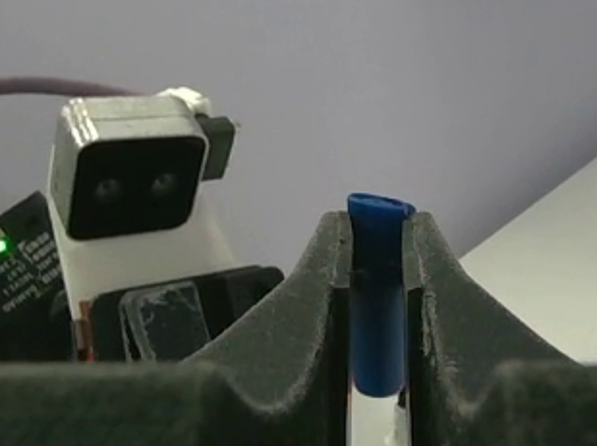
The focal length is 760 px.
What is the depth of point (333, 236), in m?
0.127
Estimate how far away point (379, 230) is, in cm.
13.4
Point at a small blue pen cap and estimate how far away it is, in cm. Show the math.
Pixel: (379, 360)
Endpoints: (381, 197), (381, 396)
Size in the image = 396 − 197 = 199 px
Physical size ≈ 3.7 cm
Depth = focal length × physical size / size in the image = 760 × 3.7 / 199 = 14.1 cm
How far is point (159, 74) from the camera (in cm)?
74.4
